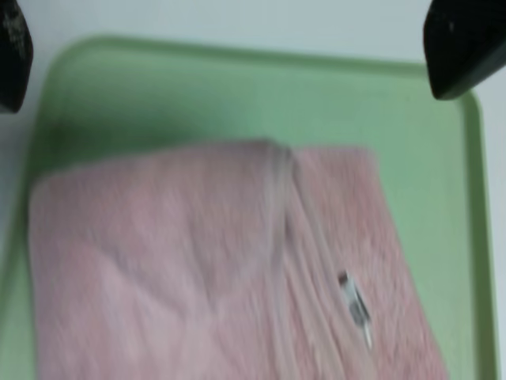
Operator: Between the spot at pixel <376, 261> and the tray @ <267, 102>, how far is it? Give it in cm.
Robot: 11.6cm
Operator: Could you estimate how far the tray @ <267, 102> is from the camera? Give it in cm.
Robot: 29.8cm
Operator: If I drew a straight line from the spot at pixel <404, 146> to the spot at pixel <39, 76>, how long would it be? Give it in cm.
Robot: 22.7cm
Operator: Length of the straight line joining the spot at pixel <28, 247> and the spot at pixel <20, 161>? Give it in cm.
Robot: 5.3cm
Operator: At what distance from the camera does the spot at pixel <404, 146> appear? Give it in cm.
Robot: 29.3cm
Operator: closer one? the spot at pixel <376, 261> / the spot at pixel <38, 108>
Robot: The spot at pixel <376, 261>
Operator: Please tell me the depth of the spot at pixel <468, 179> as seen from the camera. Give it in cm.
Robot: 28.9cm
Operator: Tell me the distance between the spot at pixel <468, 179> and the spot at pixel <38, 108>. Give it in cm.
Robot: 26.1cm
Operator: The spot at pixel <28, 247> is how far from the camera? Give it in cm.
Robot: 26.5cm
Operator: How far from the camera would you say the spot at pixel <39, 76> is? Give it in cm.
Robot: 29.8cm
